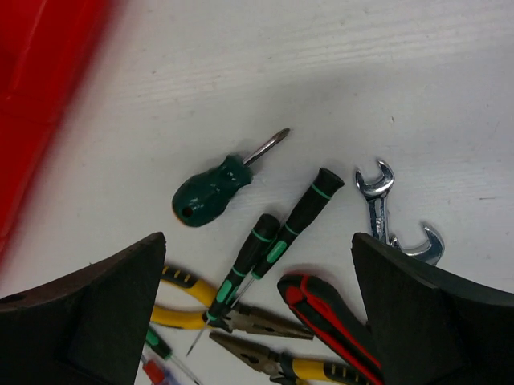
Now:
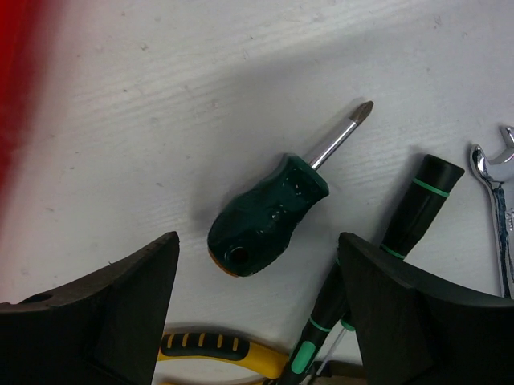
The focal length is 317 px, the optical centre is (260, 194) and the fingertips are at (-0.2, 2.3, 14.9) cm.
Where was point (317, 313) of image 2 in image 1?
[236, 262]
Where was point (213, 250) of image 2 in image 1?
[173, 206]
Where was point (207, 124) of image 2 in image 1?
[186, 125]
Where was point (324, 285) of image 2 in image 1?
[244, 245]
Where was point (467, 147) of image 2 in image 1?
[353, 169]
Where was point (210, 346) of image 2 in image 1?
[170, 275]
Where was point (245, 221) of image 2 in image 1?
[195, 191]
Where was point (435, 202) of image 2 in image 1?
[321, 202]
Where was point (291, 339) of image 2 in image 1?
[222, 281]
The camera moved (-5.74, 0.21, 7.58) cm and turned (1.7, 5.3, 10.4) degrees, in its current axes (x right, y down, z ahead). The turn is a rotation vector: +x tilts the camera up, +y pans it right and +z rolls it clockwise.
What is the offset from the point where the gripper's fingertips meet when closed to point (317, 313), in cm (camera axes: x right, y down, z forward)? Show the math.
Same point in image 1: (236, 262)
Lens distortion: small
Without the rotation = (236, 262) rotated by (-1.7, -5.3, -10.4) degrees = (220, 279)
Disparity in x = 220 - 317 = -97 px
Pixels from centre = 220 - 260 = -40 px
Depth = (focal length * move right - pixels from centre * move ahead) / disparity = (317 * (-5.74) - (-40) * 7.58) / (-97) = (-1819.58 - (-303.2)) / (-97) = -1516.38 / (-97) = 15.6 cm
Right of the camera = (x - centre x) * depth / focal length = (317 - 260) * 15.6 / 317 = 2.8 cm
Down from the camera = (y - centre y) * depth / focal length = (313 - 194) * 15.6 / 317 = 5.9 cm
Offset = (right, down, depth) - fingertips = (2.8, 5.9, 15.6) - (-0.2, 2.3, 14.9) = (3.0, 3.6, 0.7) cm
Is that point where the fingertips would close? no
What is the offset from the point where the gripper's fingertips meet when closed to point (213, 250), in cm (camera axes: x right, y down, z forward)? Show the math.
Same point in image 1: (173, 206)
Lens distortion: small
Without the rotation = (173, 206) rotated by (-1.7, -5.3, -10.4) degrees = (145, 235)
Disparity in x = 145 - 213 = -68 px
Pixels from centre = 145 - 260 = -115 px
Depth = (focal length * move right - pixels from centre * move ahead) / disparity = (317 * (-5.74) - (-115) * 7.58) / (-68) = (-1819.58 - (-871.7)) / (-68) = -947.88 / (-68) = 13.9 cm
Right of the camera = (x - centre x) * depth / focal length = (213 - 260) * 13.9 / 317 = -2.1 cm
Down from the camera = (y - centre y) * depth / focal length = (250 - 194) * 13.9 / 317 = 2.5 cm
Offset = (right, down, depth) - fingertips = (-2.1, 2.5, 13.9) - (-0.2, 2.3, 14.9) = (-1.9, 0.2, -1.0) cm
Is that point where the fingertips would close? yes
